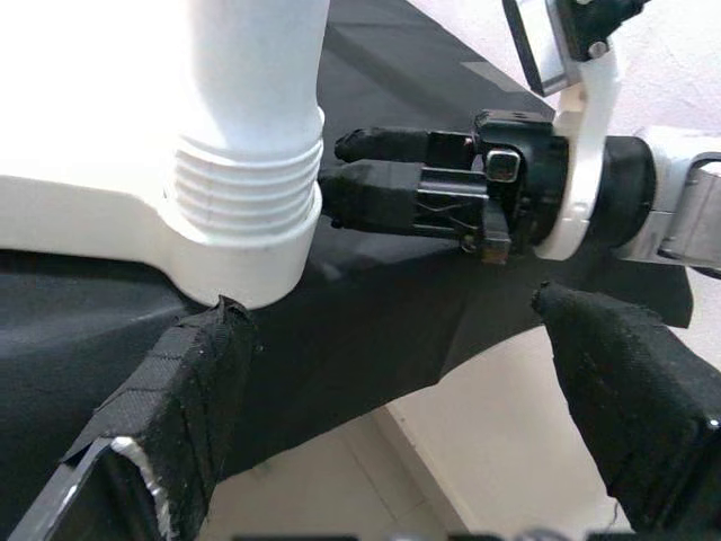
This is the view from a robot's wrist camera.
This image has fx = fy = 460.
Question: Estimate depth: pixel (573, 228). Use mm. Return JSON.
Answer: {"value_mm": 165}

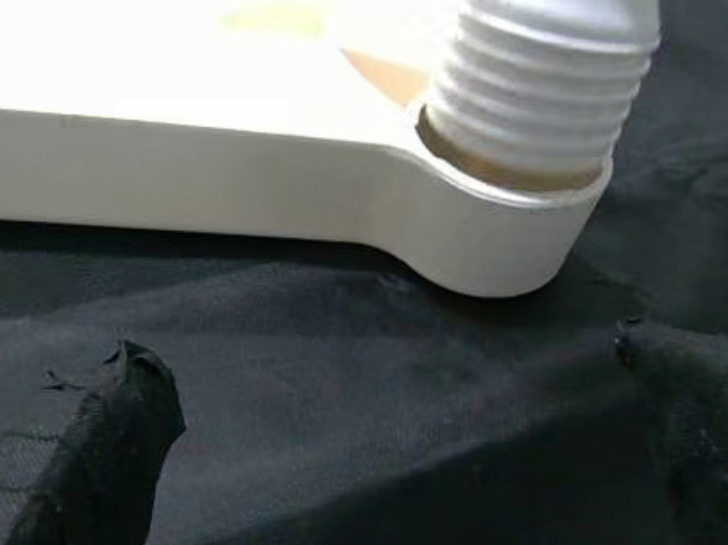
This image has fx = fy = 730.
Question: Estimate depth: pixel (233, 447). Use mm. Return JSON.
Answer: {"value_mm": 135}

